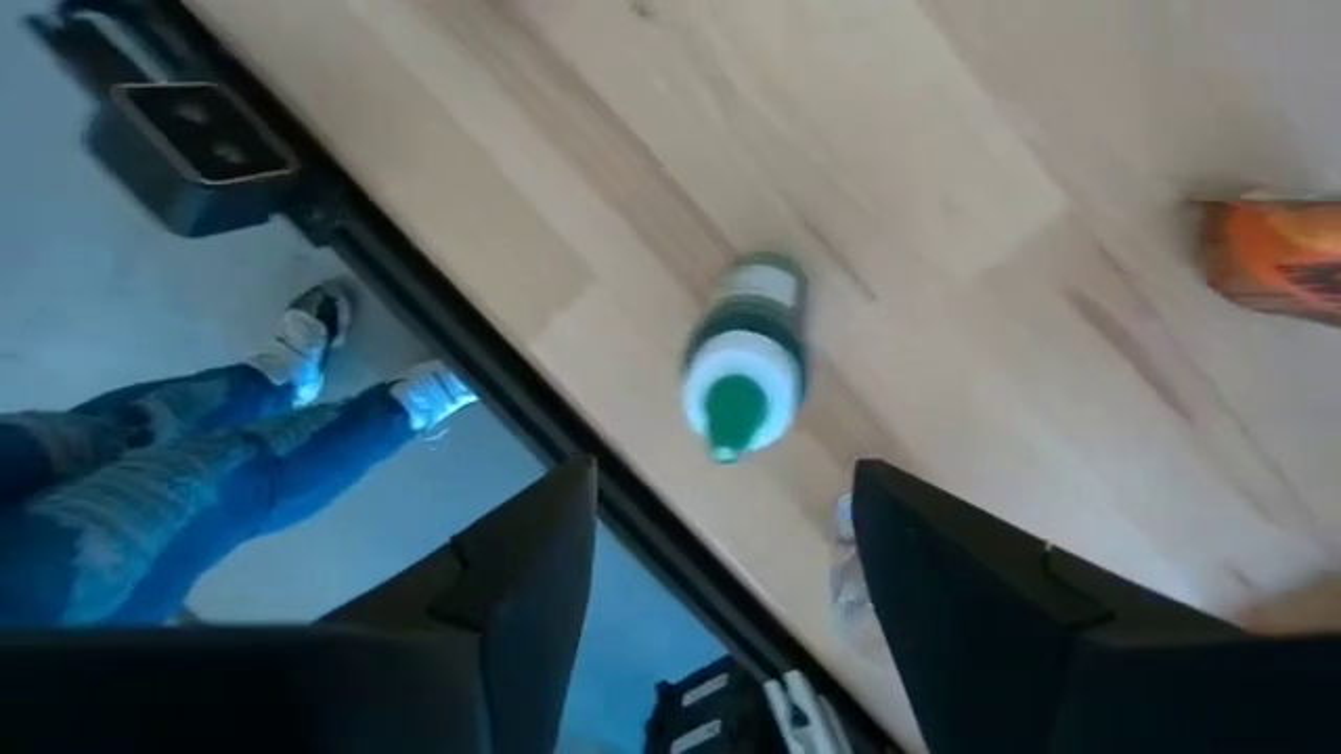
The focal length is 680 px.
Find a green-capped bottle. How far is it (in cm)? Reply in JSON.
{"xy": [742, 394], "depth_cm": 16.1}
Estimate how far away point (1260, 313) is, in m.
0.22
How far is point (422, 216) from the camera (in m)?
0.27
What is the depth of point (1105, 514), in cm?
25.7
